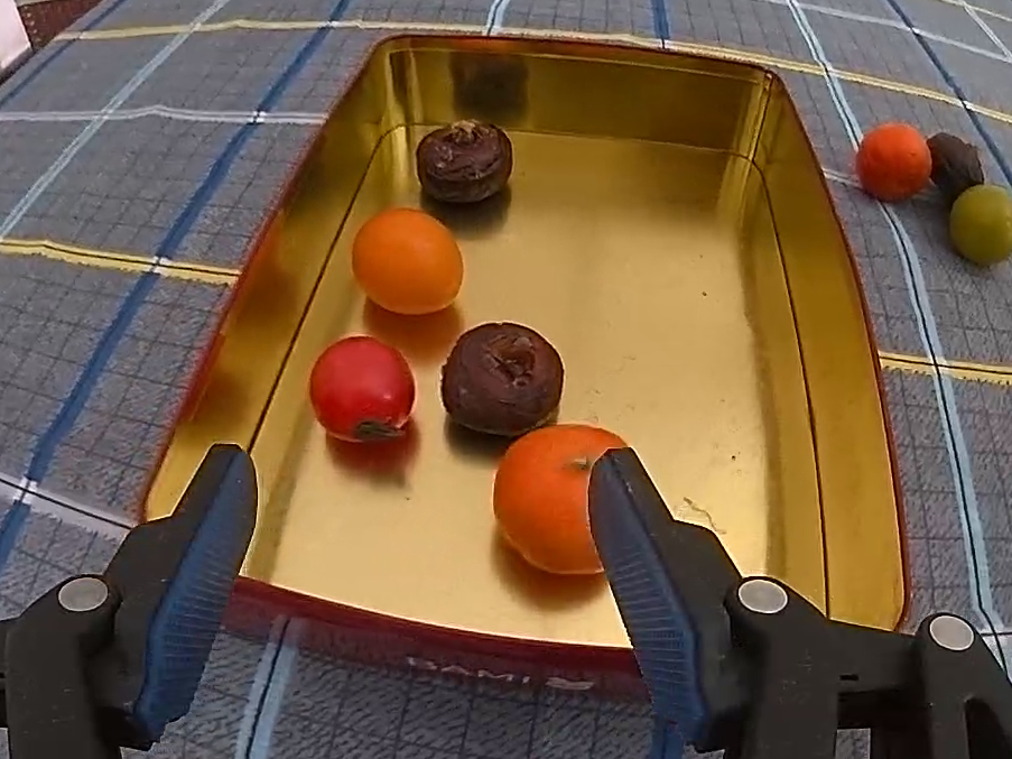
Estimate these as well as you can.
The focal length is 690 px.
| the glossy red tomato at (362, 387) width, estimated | 3.0cm |
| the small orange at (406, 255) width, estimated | 3.6cm |
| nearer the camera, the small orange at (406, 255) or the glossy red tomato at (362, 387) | the glossy red tomato |
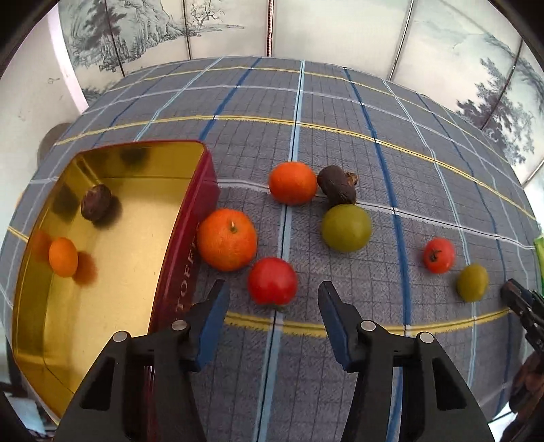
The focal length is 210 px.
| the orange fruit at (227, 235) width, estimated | 3.8cm |
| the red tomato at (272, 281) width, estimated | 3.0cm |
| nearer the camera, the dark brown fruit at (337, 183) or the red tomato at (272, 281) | the red tomato |
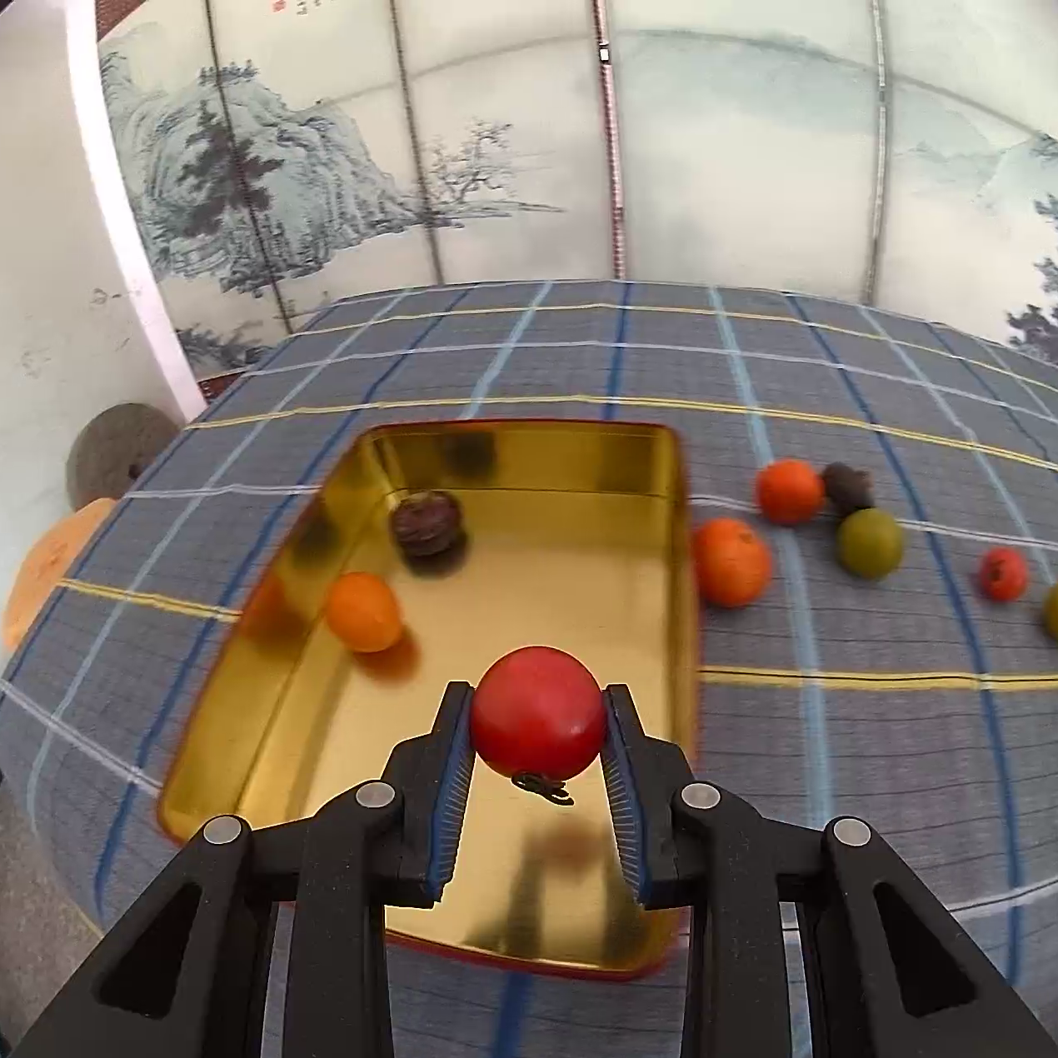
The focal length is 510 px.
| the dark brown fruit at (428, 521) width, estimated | 3.7cm |
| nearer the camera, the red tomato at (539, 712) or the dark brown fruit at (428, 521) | the red tomato |
